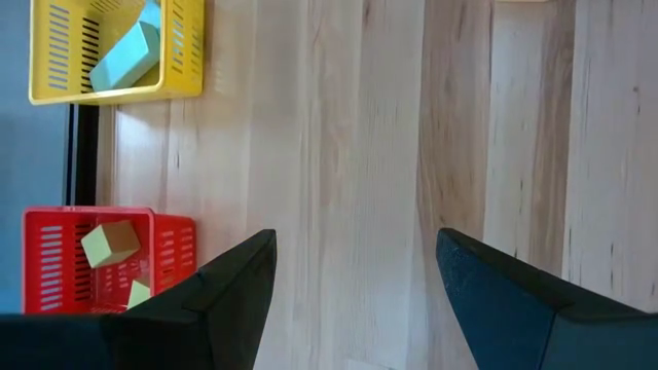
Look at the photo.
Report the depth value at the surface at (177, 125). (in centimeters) approximately 30.2cm
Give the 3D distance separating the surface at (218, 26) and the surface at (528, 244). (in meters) approximately 0.294m
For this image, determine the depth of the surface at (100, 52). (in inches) approximately 13.0in
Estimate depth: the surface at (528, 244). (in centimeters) approximately 20.4cm
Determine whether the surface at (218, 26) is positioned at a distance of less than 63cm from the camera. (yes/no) yes
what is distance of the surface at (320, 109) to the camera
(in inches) approximately 10.0in
